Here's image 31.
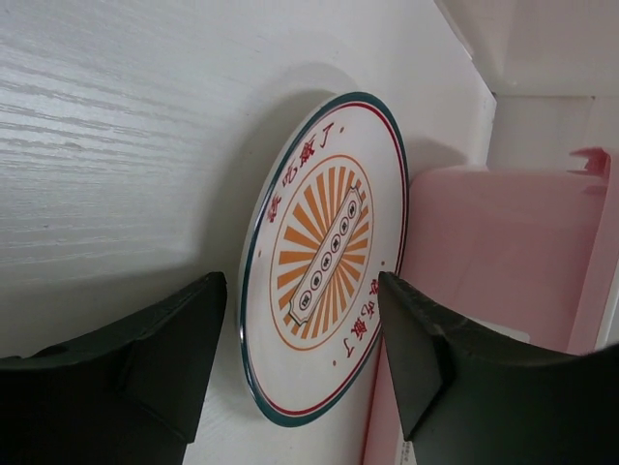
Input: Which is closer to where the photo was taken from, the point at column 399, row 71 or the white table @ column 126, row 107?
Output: The white table @ column 126, row 107
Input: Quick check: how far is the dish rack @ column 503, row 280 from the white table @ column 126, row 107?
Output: Approx. 25.1 centimetres
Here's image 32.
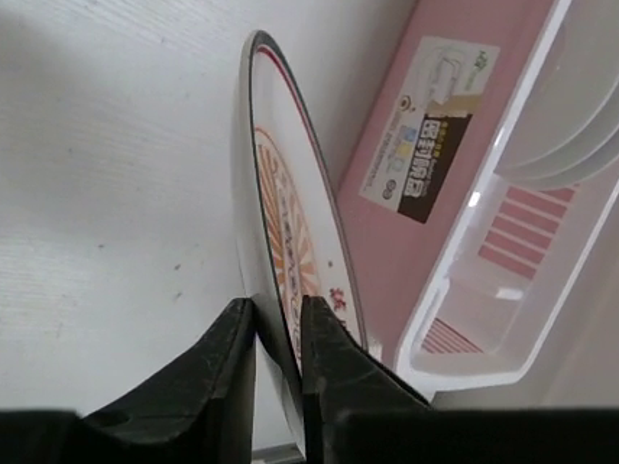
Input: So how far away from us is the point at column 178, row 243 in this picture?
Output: Approx. 44.2 centimetres
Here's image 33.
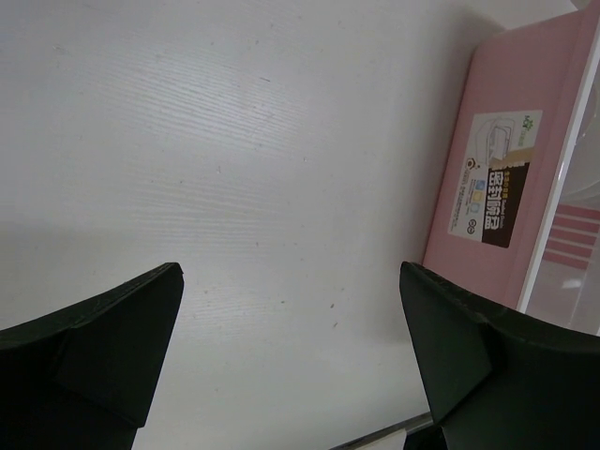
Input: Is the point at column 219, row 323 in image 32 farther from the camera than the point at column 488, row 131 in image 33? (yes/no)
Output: No
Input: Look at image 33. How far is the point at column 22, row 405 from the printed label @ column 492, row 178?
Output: Approx. 44.8 centimetres
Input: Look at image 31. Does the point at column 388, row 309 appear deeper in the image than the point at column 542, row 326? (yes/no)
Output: No
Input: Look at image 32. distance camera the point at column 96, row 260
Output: Approx. 40.0 centimetres
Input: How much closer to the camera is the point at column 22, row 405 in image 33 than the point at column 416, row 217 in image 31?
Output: 23.4 centimetres
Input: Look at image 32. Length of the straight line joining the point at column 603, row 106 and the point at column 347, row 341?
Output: Approx. 40.1 centimetres
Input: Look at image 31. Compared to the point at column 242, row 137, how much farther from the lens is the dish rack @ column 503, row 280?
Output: Approx. 11.5 centimetres
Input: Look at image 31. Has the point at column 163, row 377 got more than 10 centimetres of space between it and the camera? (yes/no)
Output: No
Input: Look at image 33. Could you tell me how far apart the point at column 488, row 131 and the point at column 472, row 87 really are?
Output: Approx. 6.7 centimetres
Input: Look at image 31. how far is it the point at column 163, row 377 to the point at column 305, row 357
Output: Approx. 13.6 centimetres
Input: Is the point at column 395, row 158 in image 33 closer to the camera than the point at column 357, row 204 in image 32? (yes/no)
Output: Yes
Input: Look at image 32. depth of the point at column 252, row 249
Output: Approx. 13.0 centimetres
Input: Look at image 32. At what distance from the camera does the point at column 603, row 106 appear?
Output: Approx. 42.6 centimetres
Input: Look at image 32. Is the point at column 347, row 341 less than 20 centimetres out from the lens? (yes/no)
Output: Yes
